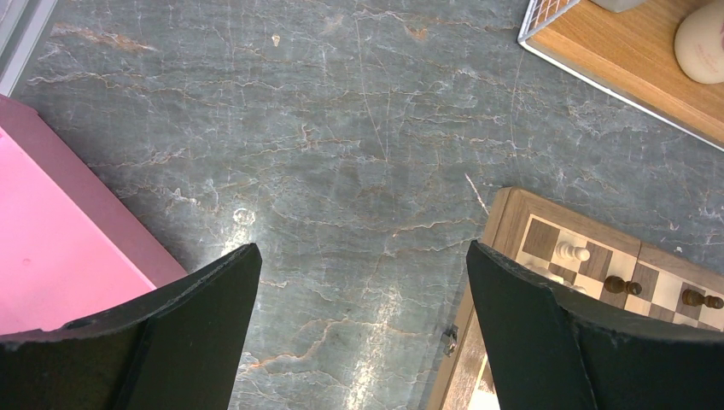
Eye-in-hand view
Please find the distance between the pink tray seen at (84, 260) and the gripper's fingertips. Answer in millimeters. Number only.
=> 239
